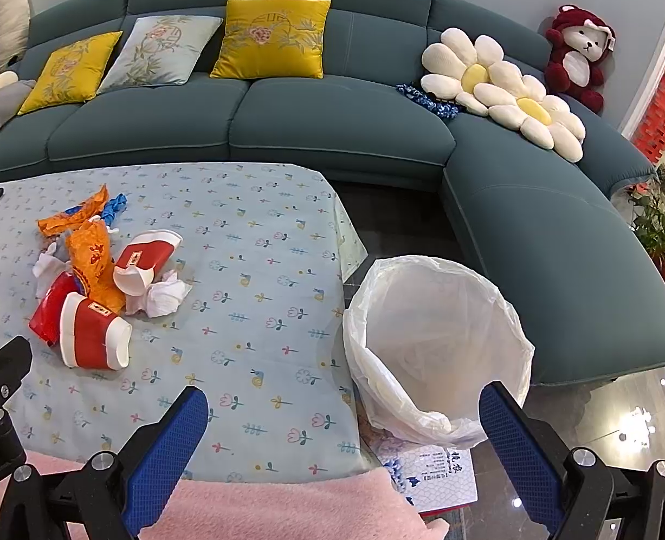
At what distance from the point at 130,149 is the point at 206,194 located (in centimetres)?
58.8

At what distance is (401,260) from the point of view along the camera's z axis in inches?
17.41

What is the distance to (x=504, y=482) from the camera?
656 mm

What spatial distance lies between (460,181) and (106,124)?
3.711 feet

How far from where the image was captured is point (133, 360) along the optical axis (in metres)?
0.327

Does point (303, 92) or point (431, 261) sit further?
point (303, 92)

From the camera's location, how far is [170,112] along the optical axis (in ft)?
2.901

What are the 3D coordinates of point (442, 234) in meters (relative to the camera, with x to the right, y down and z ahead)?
(0.426, -0.143, 1.258)

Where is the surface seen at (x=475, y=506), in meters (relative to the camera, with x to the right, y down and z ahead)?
(0.346, 0.570, 0.614)

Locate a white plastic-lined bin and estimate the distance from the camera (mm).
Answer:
(439, 349), 539 mm

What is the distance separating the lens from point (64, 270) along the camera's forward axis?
33.7 cm

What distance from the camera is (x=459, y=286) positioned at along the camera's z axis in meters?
0.468

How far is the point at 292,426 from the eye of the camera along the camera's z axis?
31.0 cm

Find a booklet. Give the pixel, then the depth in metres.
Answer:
(433, 476), 0.489 metres

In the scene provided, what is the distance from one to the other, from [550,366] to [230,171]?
70.5 centimetres

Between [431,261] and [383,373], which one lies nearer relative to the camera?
[383,373]

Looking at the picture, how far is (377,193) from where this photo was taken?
1352 millimetres

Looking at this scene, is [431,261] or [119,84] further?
[119,84]

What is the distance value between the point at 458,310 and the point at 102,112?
1232 mm
